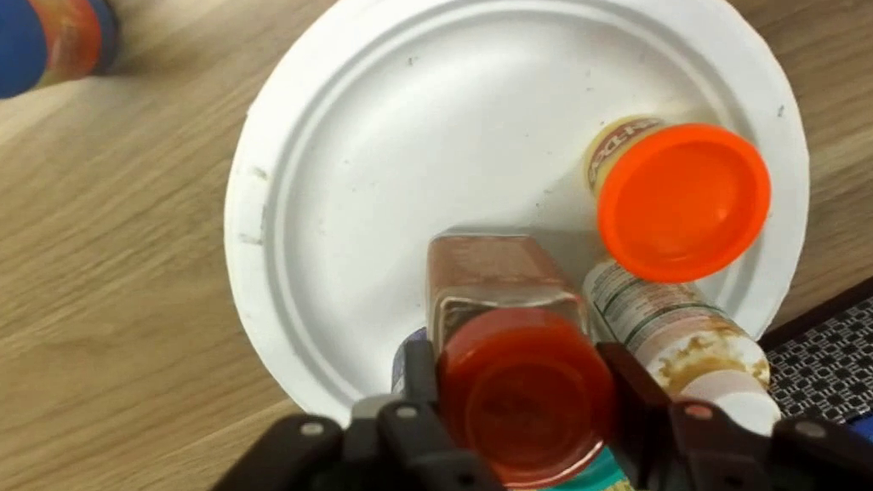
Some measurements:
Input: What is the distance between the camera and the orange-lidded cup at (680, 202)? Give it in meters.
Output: 0.193 meters
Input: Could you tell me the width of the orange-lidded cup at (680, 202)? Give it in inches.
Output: 2.1 inches
